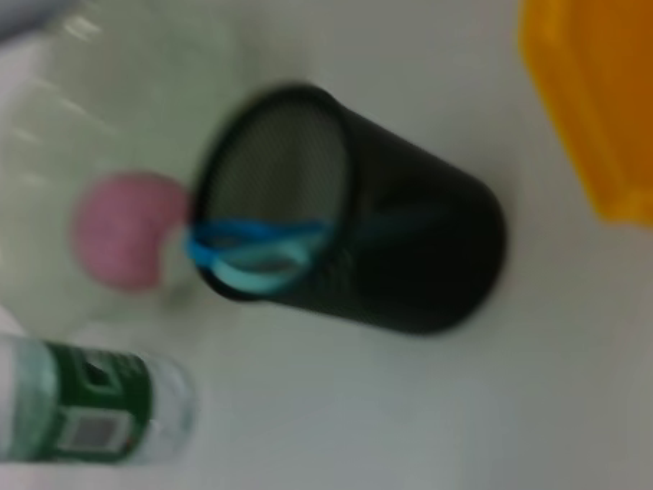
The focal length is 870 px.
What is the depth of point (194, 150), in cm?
51.0
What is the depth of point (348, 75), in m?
0.448
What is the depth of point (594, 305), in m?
0.337
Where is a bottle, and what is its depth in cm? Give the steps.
Location: (43, 403)
Edges: (79, 461), (81, 348)
Apparent size = √((81 - 79)² + (461 - 348)²) = 113 px
Real size ≈ 5.3 cm
Depth = focal length · real size / apparent size = 870 · 5.3 / 113 = 40.8 cm
